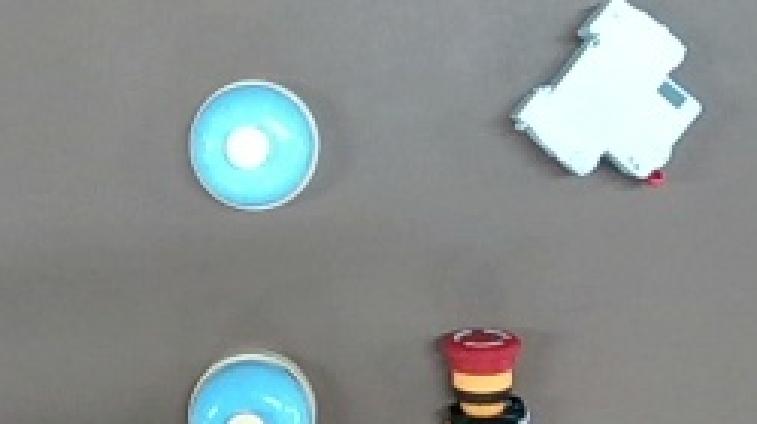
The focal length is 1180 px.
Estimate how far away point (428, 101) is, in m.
0.586
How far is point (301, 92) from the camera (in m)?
0.586
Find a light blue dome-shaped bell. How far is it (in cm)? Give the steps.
Position in the image: (252, 407)
Edges: (189, 416), (313, 416)
Size in the image = 313 - 189 = 124 px
Real size ≈ 6.1 cm
Depth = focal length * real size / size in the image = 1180 * 6.1 / 124 = 58.0 cm
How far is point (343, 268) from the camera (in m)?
0.595
